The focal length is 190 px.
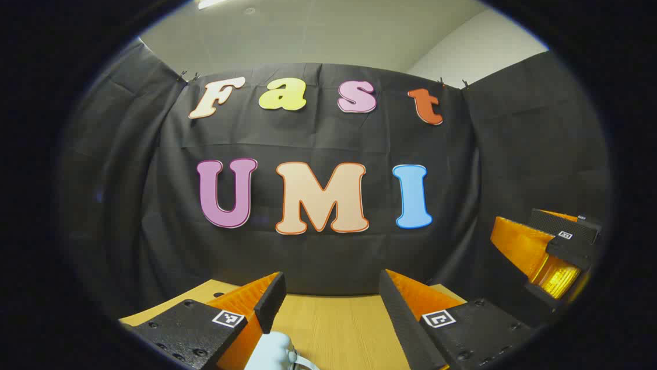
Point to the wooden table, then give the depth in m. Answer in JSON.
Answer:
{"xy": [340, 329], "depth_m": 0.394}

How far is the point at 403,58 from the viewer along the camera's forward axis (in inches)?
61.64

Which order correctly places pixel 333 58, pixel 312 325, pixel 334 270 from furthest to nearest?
1. pixel 333 58
2. pixel 334 270
3. pixel 312 325

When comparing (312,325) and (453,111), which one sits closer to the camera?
(312,325)

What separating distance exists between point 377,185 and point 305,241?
356 mm

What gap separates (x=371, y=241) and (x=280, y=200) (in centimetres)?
38.0

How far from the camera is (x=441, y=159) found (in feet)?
2.32

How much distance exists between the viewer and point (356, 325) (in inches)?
16.18

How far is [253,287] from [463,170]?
0.92m

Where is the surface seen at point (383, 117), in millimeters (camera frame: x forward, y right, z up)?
(729, 232, 334)

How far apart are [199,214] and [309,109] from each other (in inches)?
27.32

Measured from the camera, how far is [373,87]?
2.494 feet

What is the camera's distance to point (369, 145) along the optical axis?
70.8 cm

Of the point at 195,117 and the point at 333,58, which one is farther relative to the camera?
the point at 333,58

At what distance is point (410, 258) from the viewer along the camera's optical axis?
2.097 feet

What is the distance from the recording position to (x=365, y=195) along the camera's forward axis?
0.67 meters

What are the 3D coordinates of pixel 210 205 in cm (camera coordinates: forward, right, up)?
(65.3, -48.5, -9.0)

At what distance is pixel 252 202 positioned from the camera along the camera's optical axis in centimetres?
66.0
